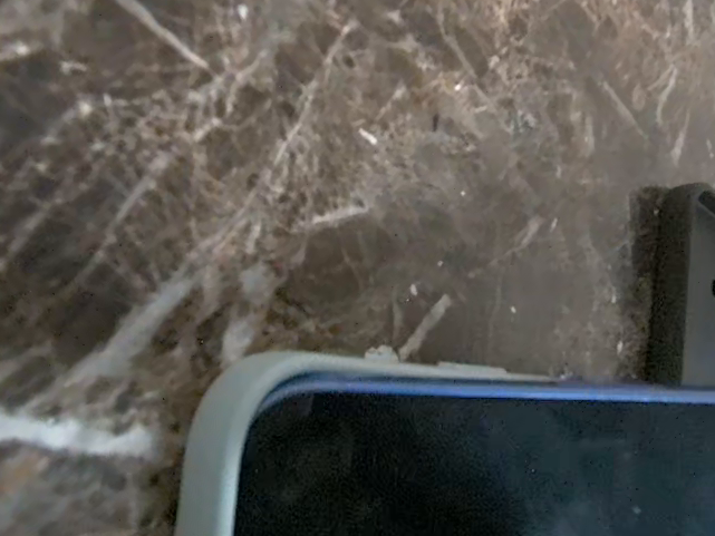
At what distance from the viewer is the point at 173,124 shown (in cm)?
10.5

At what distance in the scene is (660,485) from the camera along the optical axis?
10.9 cm

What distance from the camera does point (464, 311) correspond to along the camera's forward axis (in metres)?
0.156

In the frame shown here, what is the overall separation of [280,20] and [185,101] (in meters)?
0.023

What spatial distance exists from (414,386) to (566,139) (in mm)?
103

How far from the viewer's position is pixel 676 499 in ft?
0.359

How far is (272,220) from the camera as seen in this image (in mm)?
118

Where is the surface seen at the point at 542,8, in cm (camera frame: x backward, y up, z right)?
(-17.8, 5.9, 4.5)

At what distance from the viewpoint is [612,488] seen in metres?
0.108

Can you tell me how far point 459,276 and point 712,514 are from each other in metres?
0.062

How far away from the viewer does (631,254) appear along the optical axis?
0.214 meters

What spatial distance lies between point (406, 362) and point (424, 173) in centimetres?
3.4

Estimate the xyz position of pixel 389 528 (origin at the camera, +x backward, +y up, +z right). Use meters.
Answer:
(-0.106, -0.033, 0.004)

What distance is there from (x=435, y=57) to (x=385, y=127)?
0.071ft

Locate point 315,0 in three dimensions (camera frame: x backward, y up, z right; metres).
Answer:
(-0.124, 0.042, -0.007)

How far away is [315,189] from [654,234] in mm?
140

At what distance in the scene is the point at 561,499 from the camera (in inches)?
4.22

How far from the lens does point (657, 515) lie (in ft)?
0.358
